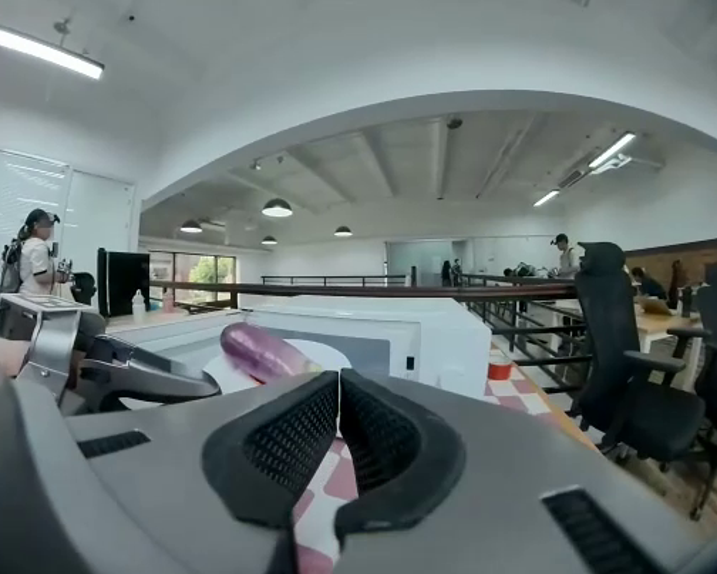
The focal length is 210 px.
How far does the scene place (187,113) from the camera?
1699 millimetres

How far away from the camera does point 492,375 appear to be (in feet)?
1.816

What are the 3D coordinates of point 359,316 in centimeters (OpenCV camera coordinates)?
(0.1, 4.8, 34.1)

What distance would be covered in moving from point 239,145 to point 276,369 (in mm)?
1973

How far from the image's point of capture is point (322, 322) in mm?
357

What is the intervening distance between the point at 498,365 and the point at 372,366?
449 mm

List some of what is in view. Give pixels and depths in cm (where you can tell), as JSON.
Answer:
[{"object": "eggplant", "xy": [262, 353], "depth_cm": 19.8}, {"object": "person", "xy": [37, 251]}, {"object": "microwave", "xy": [387, 331], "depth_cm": 32.9}]

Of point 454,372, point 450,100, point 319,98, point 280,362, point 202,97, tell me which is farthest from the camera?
point 202,97

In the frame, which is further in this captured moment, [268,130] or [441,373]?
[268,130]

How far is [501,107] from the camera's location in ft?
3.194

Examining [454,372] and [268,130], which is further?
[268,130]

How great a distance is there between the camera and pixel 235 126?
1441 millimetres

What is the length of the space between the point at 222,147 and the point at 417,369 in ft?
7.340

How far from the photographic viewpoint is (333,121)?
1.220m

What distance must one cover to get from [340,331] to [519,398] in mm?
476

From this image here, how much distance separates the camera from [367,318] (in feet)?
1.106

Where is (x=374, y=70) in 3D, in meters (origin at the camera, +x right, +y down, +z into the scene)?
(0.140, -1.475, 1.057)

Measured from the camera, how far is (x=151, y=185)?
77.60 inches
